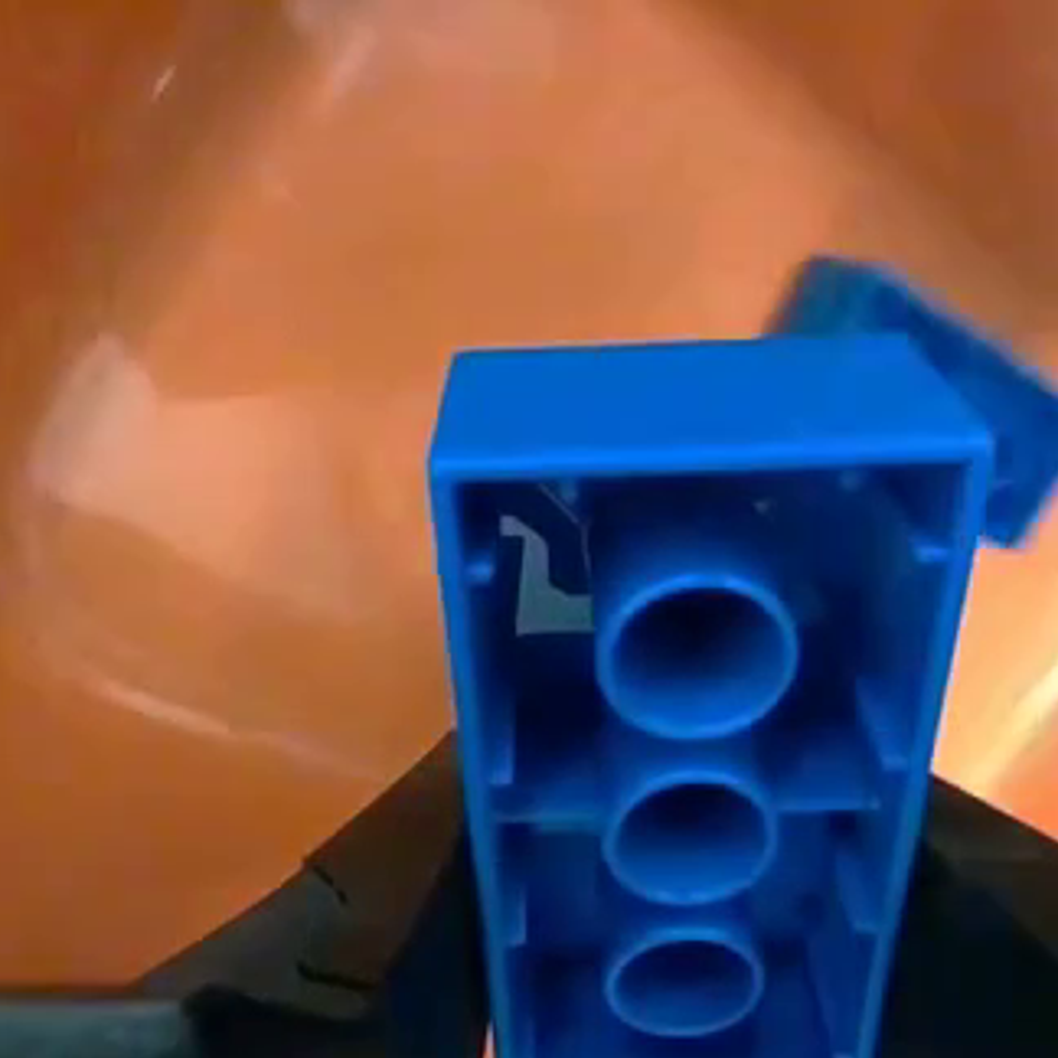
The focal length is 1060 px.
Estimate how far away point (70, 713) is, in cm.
18.2
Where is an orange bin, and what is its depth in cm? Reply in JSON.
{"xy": [8, 680], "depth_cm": 17.5}
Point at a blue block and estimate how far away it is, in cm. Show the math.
Position in the image: (720, 507)
Endpoints: (466, 754), (938, 708)
Apparent size = sqrt((938 - 466)^2 + (754 - 708)^2) = 474 px
True size ≈ 3.1 cm
Depth = focal length * true size / apparent size = 1060 * 3.1 / 474 = 6.9 cm
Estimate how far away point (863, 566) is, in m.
0.075
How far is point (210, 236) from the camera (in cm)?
16.8
